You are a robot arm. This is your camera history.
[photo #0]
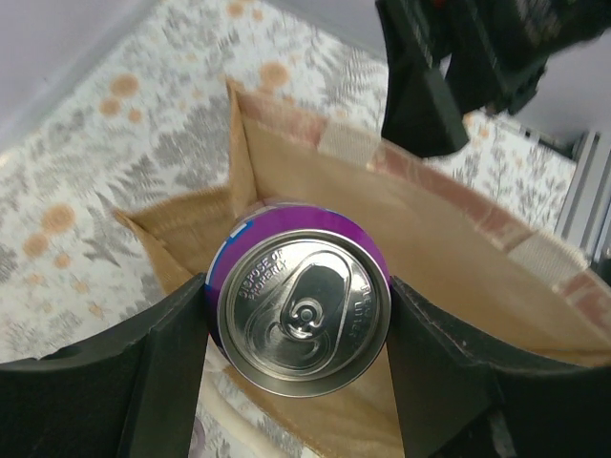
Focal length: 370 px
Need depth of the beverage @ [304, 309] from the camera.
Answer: 0.112 meters.
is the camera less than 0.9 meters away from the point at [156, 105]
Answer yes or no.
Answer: Yes.
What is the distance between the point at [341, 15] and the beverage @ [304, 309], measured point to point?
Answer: 0.630 meters.
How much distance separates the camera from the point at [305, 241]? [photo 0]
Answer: 0.109 meters.
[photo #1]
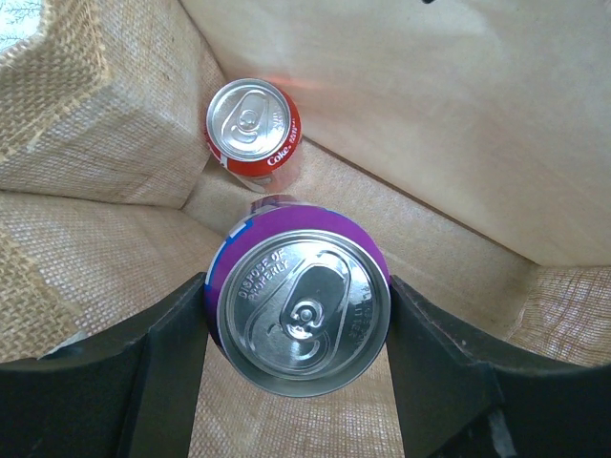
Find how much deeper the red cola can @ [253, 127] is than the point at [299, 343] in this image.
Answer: 0.128 meters.
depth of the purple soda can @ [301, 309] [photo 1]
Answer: 0.111 meters.
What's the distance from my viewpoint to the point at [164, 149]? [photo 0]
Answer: 0.514 meters.
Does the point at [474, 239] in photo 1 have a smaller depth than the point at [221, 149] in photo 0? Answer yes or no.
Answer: Yes.
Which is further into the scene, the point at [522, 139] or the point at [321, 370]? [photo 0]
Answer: The point at [522, 139].
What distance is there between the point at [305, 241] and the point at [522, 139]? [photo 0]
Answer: 0.596 meters.
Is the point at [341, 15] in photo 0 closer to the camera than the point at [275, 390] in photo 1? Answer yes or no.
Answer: No.
